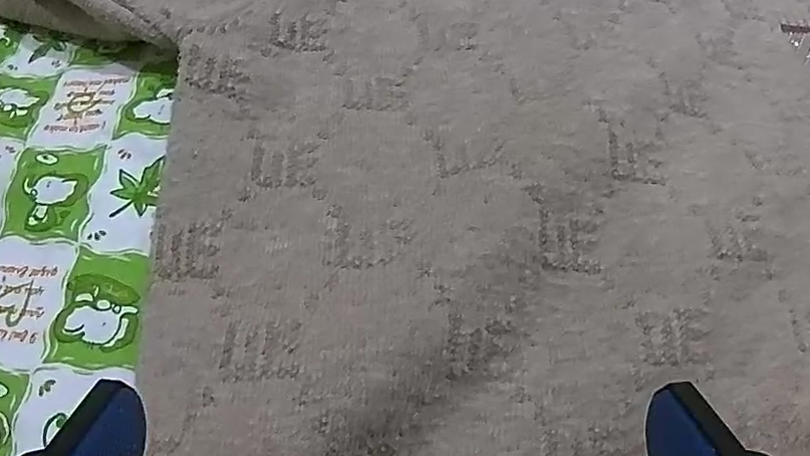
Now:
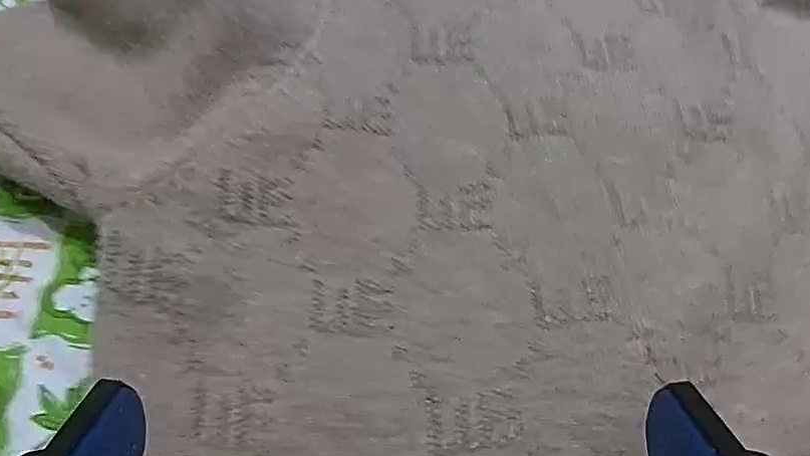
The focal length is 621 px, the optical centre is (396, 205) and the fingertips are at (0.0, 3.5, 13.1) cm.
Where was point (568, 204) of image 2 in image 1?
[534, 33]
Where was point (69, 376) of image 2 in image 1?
[146, 159]
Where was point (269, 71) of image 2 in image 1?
out of view
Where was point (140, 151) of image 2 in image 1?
[206, 8]
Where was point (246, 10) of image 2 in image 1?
out of view
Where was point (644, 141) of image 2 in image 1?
out of view
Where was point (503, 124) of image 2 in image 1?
out of view
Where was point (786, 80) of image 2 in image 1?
out of view
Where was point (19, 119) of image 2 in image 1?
out of view
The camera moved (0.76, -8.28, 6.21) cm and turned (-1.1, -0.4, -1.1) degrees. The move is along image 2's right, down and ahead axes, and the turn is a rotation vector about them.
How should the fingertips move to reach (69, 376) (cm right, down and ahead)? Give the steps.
In image 1: (146, 159)
Lens distortion: too large to triangulate
Depth ≈ 18.2 cm
Right of the camera ≈ -10.9 cm
Down from the camera ≈ 5.7 cm
Offset = (right, down, depth) − fingertips = (-10.9, 5.7, 18.2) − (0.0, 3.5, 13.1) = (-10.9, 2.2, 5.1) cm
Between the fingers? no
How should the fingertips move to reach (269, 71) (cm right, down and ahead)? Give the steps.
In image 1: out of view, so can't triangulate
Depth ≈ 23.8 cm
Right of the camera ≈ -5.0 cm
Down from the camera ≈ -5.3 cm
Offset = (right, down, depth) − fingertips = (-5.0, -5.3, 23.8) − (0.0, 3.5, 13.1) = (-5.0, -8.8, 10.7) cm
Between the fingers? no
